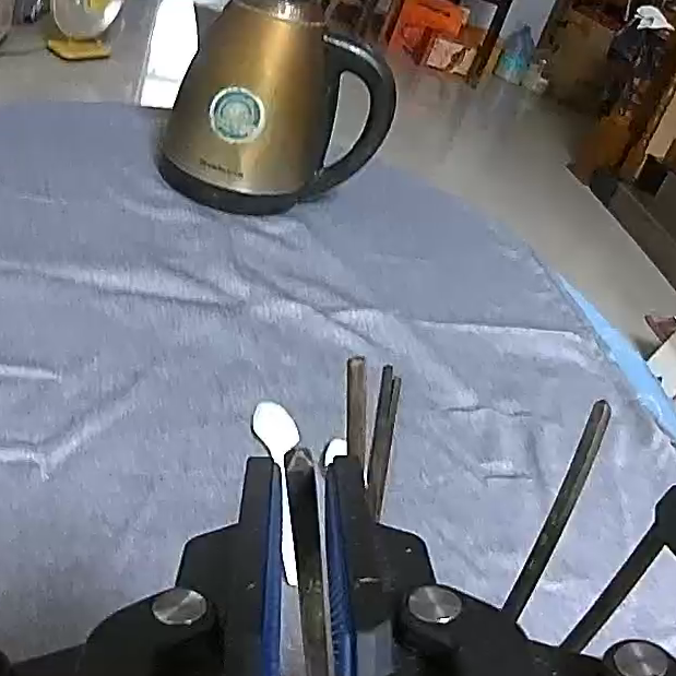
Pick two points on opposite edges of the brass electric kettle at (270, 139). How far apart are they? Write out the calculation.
Actual size ~ 20.5 cm
Opposite edges: (239, 212), (324, 16)
Apparent size = sqrt((324 - 239)**2 + (212 - 16)**2) = 214 px
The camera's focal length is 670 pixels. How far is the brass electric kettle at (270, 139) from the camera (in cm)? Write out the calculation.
Depth = focal length * actual size / apparent size = 670 * 20.5 / 214 = 64.2 cm
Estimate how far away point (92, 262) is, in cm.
52.4
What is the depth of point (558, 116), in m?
4.246
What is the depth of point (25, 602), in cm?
29.3
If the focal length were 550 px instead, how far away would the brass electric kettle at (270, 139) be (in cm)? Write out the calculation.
Depth = focal length * actual size / apparent size = 550 * 20.5 / 214 = 52.7 cm
